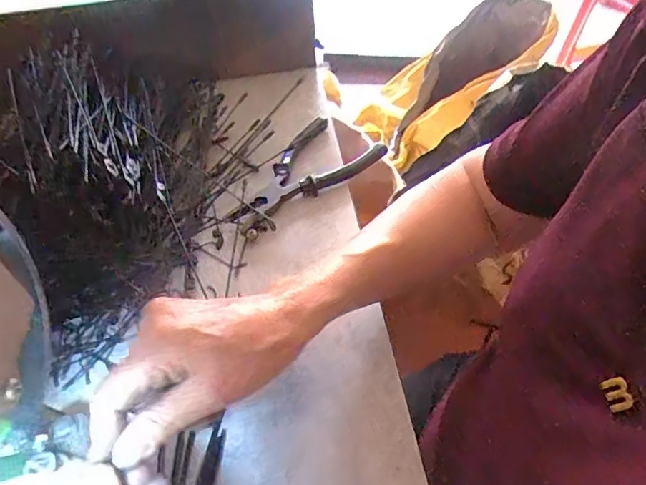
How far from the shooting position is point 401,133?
942mm

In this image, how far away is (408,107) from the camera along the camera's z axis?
96.3 centimetres

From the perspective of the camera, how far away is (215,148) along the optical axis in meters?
0.54

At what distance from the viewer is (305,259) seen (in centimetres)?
44.4

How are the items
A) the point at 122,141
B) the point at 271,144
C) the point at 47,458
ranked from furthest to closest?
the point at 271,144 → the point at 122,141 → the point at 47,458

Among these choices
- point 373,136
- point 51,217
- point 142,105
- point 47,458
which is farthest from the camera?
point 373,136

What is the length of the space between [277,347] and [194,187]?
26.3 cm

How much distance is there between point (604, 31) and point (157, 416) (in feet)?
6.39

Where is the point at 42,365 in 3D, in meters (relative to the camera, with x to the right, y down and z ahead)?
(-0.163, 0.072, 0.288)

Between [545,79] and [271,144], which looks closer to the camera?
[271,144]

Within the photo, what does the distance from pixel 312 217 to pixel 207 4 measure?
10.07 inches

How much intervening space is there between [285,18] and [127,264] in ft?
1.55

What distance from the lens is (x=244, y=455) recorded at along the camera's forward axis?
1.069ft

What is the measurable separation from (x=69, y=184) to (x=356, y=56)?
81.31 inches

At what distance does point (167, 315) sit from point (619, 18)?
1.97 m

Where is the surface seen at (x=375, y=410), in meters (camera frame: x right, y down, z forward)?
(0.037, 0.116, 0.344)

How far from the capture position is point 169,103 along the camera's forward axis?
2.065ft

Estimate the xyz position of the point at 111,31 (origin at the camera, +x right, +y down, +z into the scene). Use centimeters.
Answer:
(-20.0, -20.1, 47.1)

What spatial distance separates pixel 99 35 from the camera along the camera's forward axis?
494mm

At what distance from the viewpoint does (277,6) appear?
706 millimetres

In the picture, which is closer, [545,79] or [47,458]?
[47,458]

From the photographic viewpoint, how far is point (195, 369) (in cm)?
25.3

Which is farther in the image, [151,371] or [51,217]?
[51,217]
